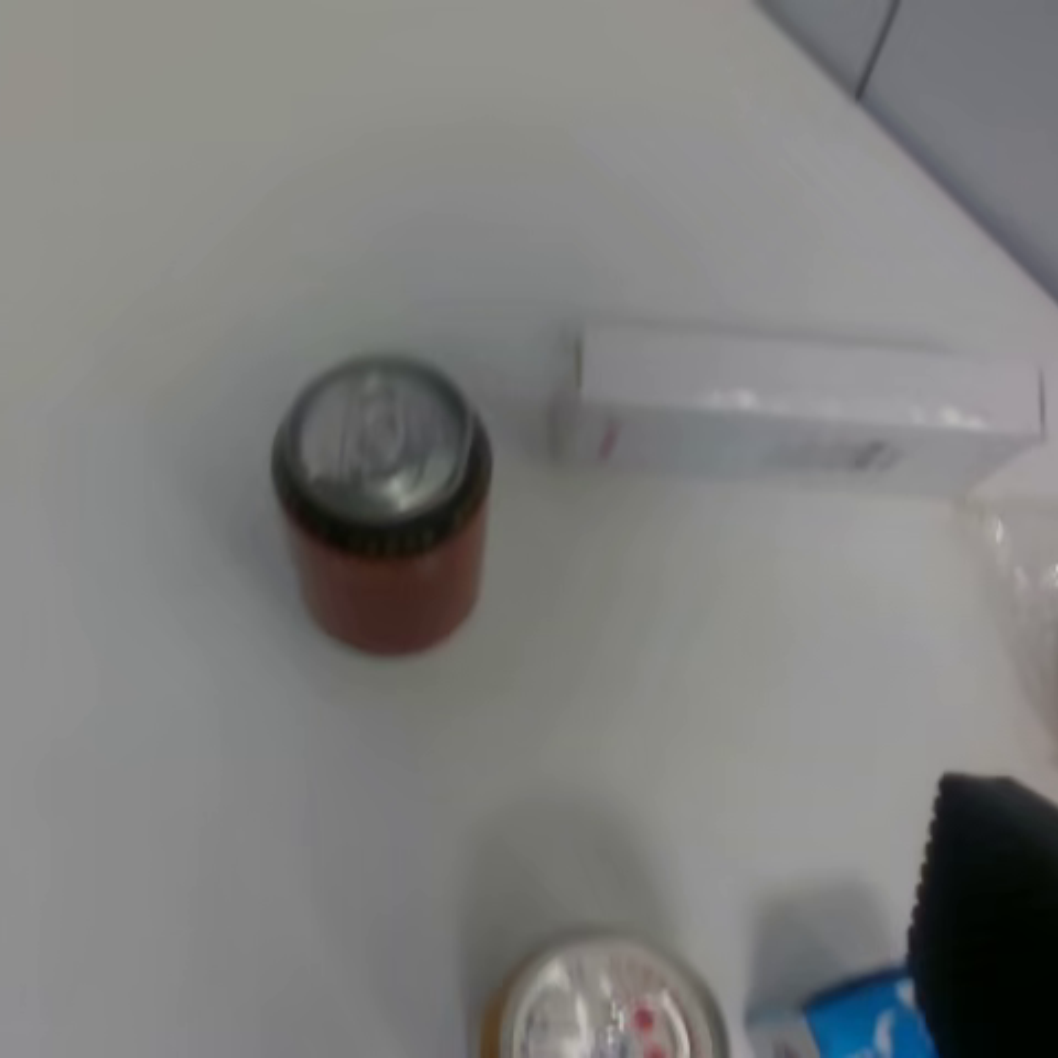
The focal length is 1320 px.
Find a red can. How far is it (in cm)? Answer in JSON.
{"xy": [380, 463], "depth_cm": 36.7}
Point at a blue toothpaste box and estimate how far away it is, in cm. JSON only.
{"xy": [860, 1019], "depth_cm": 37.7}
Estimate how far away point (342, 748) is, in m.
0.450
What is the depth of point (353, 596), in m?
0.405
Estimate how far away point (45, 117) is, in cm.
55.6
